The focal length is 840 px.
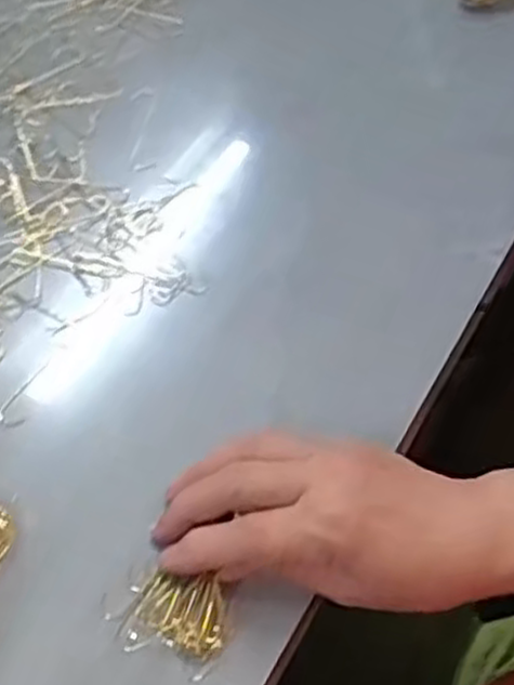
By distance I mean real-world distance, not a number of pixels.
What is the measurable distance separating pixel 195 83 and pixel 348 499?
1.018 ft

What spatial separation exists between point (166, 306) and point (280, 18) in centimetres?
25.4

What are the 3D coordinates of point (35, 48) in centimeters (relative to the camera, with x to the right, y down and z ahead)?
(-14.3, -18.8, 55.3)

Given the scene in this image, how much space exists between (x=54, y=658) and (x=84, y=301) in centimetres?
18.9

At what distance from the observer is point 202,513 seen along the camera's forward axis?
1.186 feet

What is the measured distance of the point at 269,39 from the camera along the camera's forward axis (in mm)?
585

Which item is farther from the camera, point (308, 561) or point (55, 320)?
point (55, 320)

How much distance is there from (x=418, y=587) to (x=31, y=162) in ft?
1.063

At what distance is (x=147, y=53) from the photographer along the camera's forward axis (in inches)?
21.81

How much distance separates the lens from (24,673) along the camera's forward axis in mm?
344

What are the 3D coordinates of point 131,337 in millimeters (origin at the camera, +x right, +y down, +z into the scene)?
(-67, -3, 447)

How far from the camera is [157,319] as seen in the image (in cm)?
45.2

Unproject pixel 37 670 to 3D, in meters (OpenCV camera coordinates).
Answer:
(-0.094, 0.140, 0.346)

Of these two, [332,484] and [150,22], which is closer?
[332,484]

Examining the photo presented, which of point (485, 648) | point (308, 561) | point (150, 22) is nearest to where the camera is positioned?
point (308, 561)

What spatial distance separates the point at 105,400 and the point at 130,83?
0.220 meters

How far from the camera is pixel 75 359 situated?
17.08 inches

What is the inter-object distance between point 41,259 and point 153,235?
62mm

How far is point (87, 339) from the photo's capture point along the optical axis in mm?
442

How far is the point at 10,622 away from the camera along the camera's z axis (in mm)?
354

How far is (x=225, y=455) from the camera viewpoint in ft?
1.207

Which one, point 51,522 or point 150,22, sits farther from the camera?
point 150,22

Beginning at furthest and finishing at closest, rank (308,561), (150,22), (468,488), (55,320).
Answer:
(150,22), (55,320), (468,488), (308,561)
